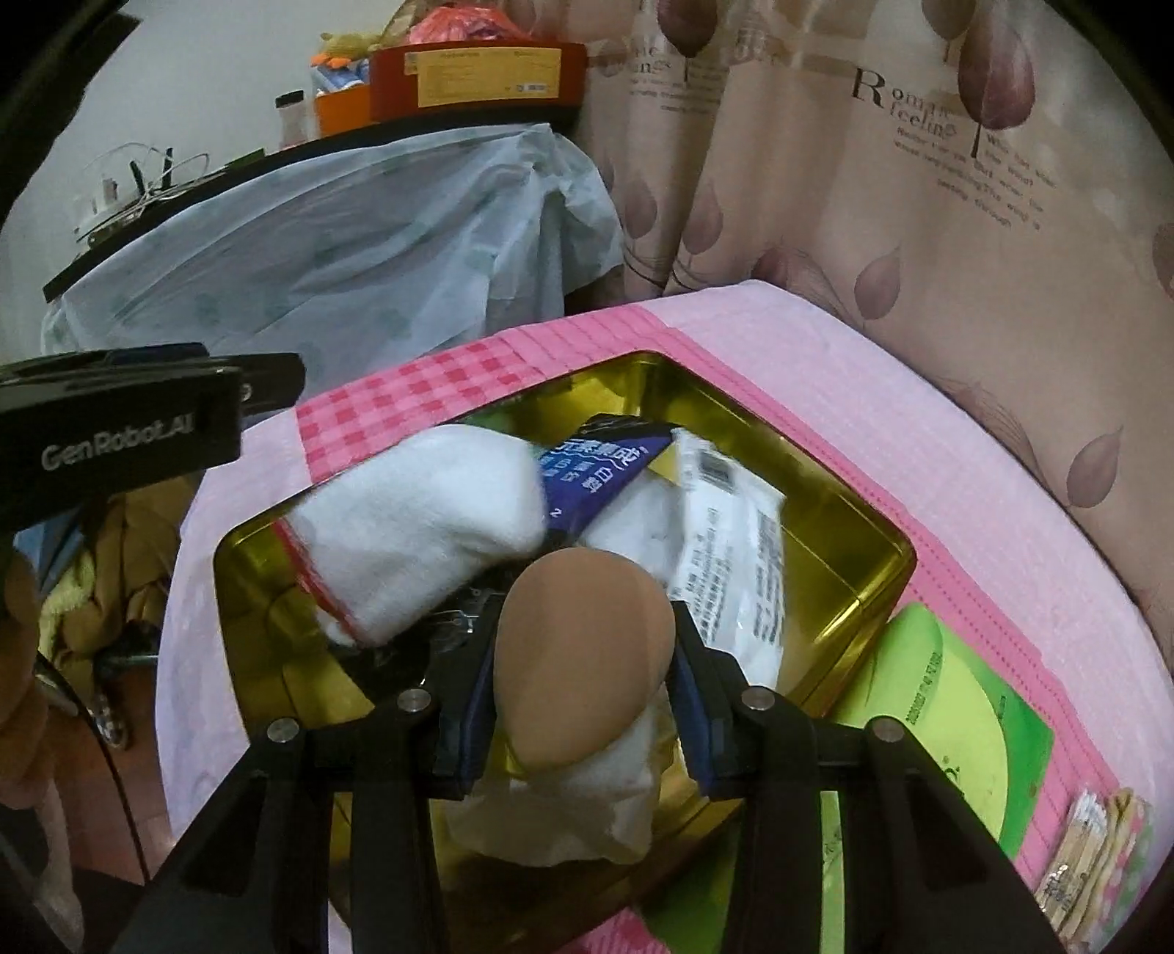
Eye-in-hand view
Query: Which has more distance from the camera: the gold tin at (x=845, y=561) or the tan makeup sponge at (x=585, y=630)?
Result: the gold tin
